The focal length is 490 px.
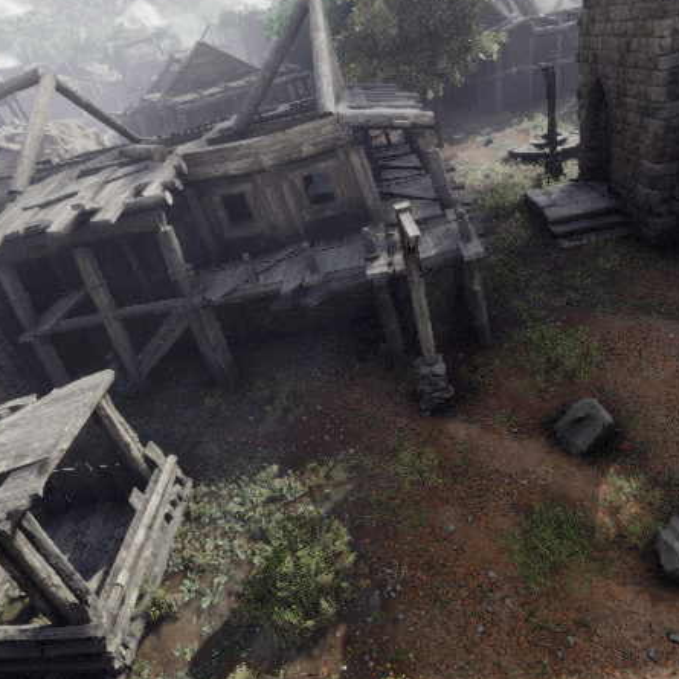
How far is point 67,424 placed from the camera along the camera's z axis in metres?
7.71

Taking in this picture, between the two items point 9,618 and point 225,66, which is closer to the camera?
point 9,618

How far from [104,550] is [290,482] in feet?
12.4

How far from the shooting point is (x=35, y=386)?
14.4m

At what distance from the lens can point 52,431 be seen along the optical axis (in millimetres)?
7760

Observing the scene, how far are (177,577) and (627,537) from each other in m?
7.68

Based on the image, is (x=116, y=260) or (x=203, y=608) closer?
(x=203, y=608)

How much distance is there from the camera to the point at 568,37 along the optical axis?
34640 millimetres

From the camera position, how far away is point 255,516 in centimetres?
972

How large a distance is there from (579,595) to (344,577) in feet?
11.7

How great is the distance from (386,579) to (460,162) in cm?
2338

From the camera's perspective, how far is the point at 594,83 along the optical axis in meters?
16.4

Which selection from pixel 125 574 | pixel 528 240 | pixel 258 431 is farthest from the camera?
pixel 528 240

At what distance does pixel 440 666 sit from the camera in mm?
7081

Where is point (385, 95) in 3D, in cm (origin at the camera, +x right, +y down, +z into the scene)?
(156, -827, 1590)

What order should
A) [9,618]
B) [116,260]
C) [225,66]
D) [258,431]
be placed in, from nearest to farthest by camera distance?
1. [9,618]
2. [258,431]
3. [116,260]
4. [225,66]

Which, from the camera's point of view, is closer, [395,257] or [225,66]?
[395,257]

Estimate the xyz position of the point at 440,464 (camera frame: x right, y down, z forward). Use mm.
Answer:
(2039, 2476, 9999)

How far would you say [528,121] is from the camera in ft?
103

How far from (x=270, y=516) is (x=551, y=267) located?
11723 millimetres

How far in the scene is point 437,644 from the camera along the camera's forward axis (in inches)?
288

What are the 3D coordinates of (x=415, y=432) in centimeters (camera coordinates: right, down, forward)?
(167, 198, 1076)

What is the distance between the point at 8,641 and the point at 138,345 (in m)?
9.58
